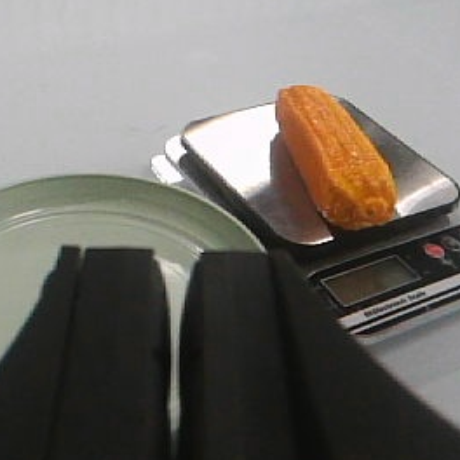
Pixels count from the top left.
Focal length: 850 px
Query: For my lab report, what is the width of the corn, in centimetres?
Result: 4.4 cm
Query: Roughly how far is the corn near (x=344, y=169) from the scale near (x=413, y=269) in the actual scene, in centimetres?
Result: 7.0 cm
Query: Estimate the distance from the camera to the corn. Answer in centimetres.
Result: 47.0 cm
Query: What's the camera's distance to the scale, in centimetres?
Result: 48.1 cm
